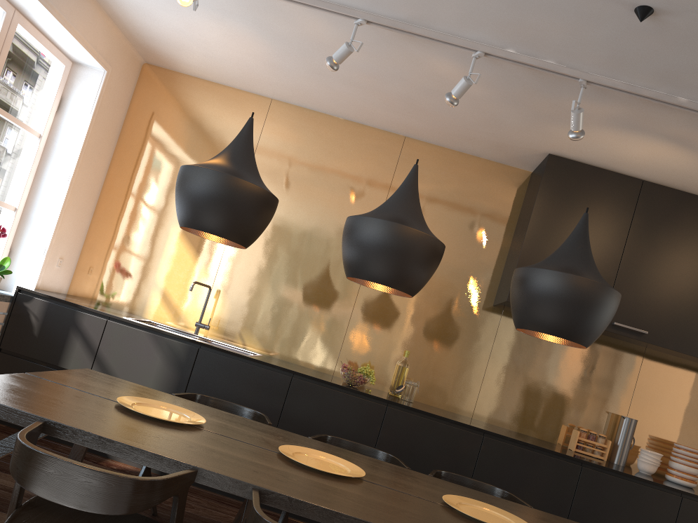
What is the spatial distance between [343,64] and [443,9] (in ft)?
3.37

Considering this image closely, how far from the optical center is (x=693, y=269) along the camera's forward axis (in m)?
4.12

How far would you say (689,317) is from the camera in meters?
4.07

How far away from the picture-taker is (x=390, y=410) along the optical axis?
3.85 m

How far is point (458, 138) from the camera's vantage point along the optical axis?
4525mm

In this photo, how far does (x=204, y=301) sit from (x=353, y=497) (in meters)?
2.94

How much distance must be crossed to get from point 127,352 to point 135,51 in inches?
91.3

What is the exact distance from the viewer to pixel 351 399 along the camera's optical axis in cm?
386

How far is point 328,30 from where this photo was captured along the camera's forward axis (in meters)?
3.55

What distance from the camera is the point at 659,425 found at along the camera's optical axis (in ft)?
14.6

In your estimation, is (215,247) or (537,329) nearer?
(537,329)

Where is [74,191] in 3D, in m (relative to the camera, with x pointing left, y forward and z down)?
(1.96, 4.48, -0.49)

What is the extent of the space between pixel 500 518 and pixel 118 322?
107 inches

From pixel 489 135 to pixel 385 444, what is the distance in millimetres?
2184

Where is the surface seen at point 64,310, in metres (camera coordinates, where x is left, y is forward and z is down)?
(1.85, 4.02, 0.32)

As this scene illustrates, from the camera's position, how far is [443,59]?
11.4ft

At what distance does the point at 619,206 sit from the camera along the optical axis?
165 inches

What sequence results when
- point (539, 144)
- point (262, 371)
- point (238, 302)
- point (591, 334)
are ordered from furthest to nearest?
1. point (238, 302)
2. point (539, 144)
3. point (262, 371)
4. point (591, 334)

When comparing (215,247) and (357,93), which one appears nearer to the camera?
(357,93)

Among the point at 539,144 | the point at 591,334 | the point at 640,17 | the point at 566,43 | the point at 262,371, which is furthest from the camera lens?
the point at 539,144

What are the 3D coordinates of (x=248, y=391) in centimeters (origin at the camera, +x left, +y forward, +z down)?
(64, 390, 83)

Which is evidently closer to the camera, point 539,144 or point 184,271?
point 539,144

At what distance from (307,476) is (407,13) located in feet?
7.37
